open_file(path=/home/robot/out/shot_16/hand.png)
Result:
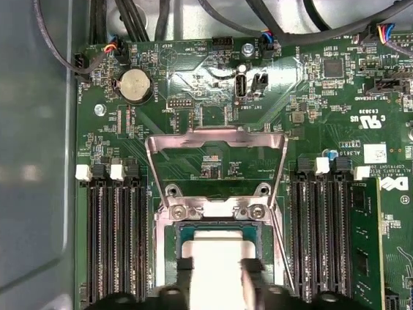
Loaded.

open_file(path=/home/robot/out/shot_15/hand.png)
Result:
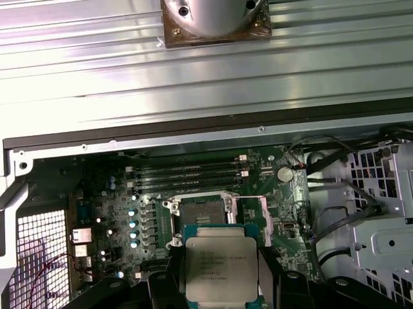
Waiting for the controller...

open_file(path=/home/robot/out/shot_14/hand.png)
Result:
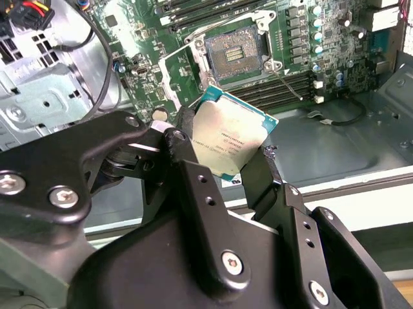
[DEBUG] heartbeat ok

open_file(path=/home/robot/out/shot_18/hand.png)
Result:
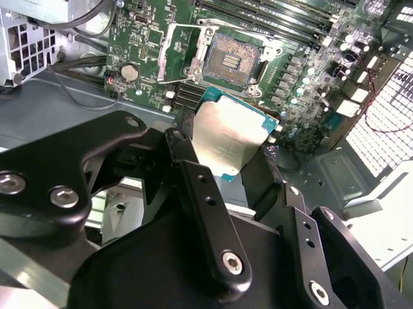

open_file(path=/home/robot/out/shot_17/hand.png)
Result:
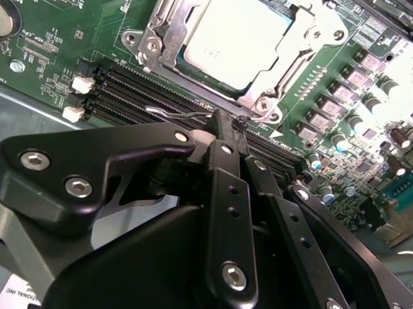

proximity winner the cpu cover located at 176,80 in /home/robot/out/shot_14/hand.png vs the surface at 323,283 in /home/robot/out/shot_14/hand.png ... The surface at 323,283 in /home/robot/out/shot_14/hand.png
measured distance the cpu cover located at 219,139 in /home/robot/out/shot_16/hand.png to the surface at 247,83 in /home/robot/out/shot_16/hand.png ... 3.9 cm
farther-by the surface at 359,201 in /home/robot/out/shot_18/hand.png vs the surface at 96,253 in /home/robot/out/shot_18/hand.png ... 18.5 cm
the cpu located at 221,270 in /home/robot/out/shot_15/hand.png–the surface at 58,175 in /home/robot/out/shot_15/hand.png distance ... 19.5 cm
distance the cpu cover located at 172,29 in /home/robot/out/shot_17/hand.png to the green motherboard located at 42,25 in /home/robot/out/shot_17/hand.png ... 7.1 cm
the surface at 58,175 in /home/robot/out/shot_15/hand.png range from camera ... 25.6 cm
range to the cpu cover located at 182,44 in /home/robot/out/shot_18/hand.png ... 29.3 cm
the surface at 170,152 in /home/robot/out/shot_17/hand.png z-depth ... 10.2 cm
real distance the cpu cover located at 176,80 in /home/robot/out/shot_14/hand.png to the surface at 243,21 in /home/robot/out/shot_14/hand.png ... 10.2 cm
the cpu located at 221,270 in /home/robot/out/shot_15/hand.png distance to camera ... 15.2 cm
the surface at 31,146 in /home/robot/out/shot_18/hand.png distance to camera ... 7.2 cm
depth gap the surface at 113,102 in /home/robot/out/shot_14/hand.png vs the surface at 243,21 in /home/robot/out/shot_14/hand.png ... 7.7 cm
